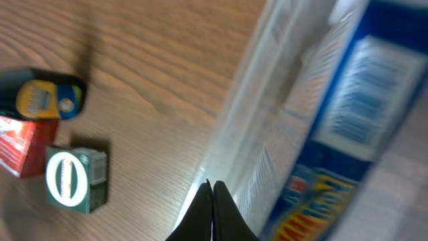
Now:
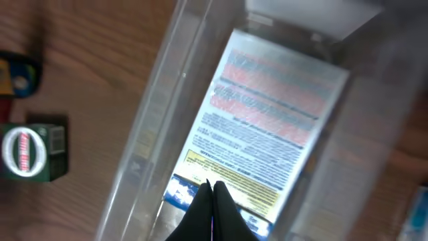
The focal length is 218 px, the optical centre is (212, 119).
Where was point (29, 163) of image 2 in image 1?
[70, 191]
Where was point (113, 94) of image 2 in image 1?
[159, 120]
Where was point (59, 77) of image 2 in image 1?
[104, 98]
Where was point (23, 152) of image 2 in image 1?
[65, 179]
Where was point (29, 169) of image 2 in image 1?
[70, 198]
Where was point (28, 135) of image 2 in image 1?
[70, 161]
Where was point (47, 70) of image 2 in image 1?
[92, 90]
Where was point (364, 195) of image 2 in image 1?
out of view
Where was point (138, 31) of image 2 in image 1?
[190, 49]
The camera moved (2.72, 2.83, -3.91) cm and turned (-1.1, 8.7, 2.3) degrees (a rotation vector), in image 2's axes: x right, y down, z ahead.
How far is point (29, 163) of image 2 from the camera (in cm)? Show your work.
Same point in image 1: (70, 191)
Lens distortion: small
With the camera's turn undone = (70, 191) rotated by (1.1, -8.7, -2.3) degrees = (22, 202)
Parallax in y = 202 − 163 = 39 px
Pixels from centre = 202 − 119 = 83 px
Depth = (focal length × move down − pixels from centre × move ahead) / parallax = (218 × 2.83 − 83 × (-3.91)) / 39 = (616.94 − (-324.53)) / 39 = 941.47 / 39 = 24.1 cm
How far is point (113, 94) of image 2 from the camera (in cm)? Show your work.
Same point in image 1: (159, 120)
Lens distortion: small
With the camera's turn undone = (159, 120) rotated by (1.1, -8.7, -2.3) degrees = (122, 119)
Parallax in y = 119 − 94 = 25 px
Pixels from centre = 119 − 119 = 0 px
Depth = (focal length × move down − pixels from centre × move ahead) / parallax = (218 × 2.83 − 0 × (-3.91)) / 25 = (616.94 − 0) / 25 = 616.94 / 25 = 24.7 cm
